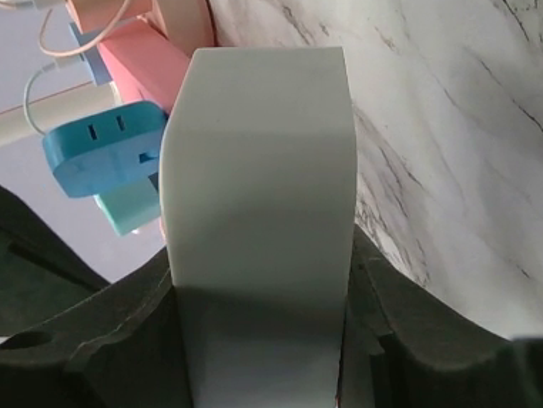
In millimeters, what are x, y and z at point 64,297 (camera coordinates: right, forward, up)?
(-78, 217, -35)

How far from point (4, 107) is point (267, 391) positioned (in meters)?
0.72

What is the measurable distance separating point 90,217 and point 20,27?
10.85 inches

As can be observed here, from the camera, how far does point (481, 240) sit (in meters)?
0.18

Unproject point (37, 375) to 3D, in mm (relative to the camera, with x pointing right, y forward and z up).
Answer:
(-20, 51, -15)

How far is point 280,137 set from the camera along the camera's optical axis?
0.277ft

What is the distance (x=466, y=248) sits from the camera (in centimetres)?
19.2

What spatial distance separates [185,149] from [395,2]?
110 millimetres

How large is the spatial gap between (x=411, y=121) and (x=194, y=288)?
4.56 inches

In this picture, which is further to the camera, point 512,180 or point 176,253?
point 512,180

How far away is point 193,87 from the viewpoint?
3.90 inches

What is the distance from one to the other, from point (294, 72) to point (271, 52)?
1.1 centimetres

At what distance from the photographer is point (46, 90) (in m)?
0.74

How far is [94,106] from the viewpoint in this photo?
1.565 ft

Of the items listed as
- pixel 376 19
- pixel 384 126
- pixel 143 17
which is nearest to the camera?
pixel 376 19

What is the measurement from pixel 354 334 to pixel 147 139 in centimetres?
19.4

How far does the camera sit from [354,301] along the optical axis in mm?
95

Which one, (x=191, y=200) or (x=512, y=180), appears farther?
(x=512, y=180)

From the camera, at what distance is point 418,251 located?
22.5 centimetres

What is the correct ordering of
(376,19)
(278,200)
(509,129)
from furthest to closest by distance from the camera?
(376,19) > (509,129) > (278,200)

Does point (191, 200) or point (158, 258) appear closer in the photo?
point (191, 200)

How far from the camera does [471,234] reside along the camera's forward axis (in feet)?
0.61

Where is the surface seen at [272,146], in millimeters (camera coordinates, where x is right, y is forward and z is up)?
(0, 84, 9)
